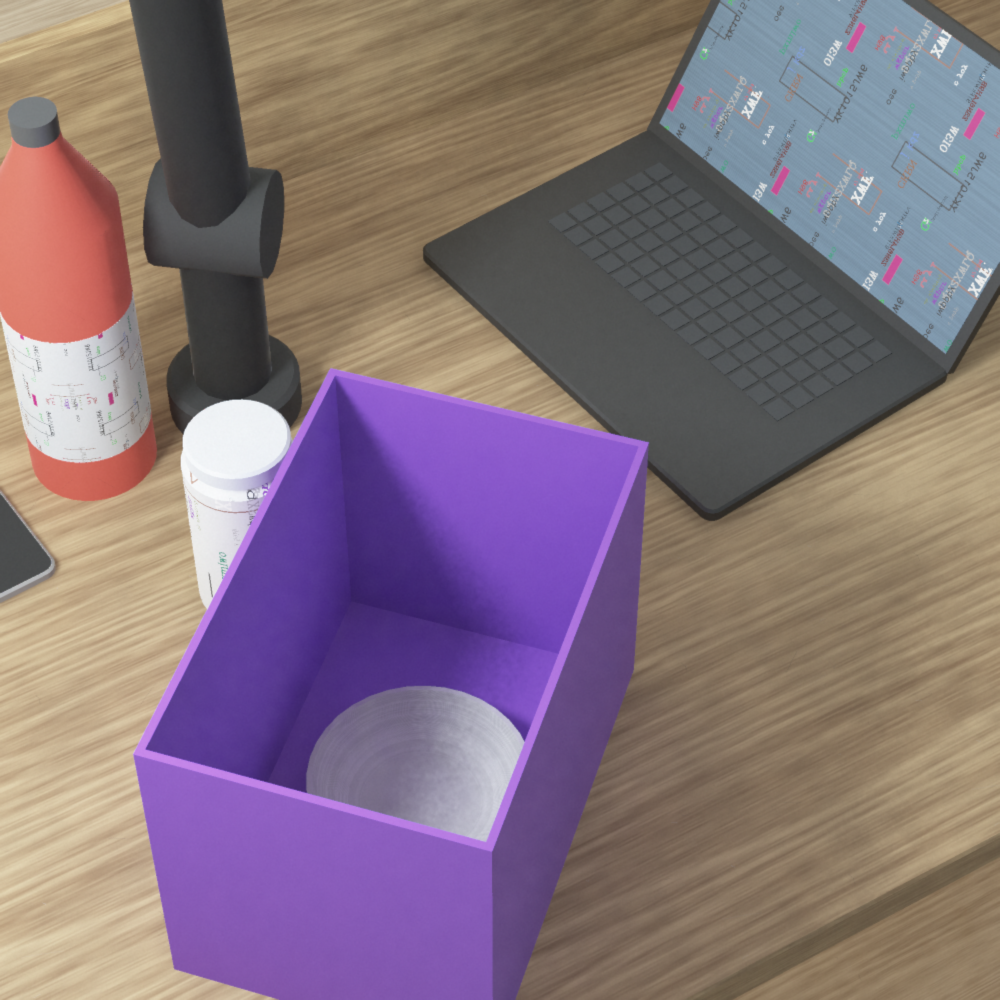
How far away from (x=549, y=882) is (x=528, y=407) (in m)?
0.42

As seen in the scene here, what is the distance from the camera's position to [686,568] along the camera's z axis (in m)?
1.69

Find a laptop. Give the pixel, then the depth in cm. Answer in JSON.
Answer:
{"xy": [762, 243], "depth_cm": 188.7}

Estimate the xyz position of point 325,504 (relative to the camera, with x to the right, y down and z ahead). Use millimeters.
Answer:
(-109, 3, 1551)

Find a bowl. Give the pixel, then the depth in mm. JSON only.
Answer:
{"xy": [419, 758], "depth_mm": 1579}

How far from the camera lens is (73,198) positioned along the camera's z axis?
155.2 centimetres

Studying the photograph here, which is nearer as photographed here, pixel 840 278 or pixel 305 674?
pixel 305 674

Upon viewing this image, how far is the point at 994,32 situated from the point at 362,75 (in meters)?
0.54

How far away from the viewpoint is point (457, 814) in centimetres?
155.1

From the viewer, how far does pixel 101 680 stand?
162.9cm

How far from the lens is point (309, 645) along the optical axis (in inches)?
62.69

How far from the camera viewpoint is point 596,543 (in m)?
1.54

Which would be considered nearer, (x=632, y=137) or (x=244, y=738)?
(x=244, y=738)

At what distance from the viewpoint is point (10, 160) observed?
1545 millimetres

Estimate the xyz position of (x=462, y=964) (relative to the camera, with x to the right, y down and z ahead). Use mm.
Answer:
(-21, 256, 1375)

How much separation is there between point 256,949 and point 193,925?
3.9 cm

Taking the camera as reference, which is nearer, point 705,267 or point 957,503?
point 957,503

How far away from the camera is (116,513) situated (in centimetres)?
172.4

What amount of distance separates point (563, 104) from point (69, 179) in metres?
0.58
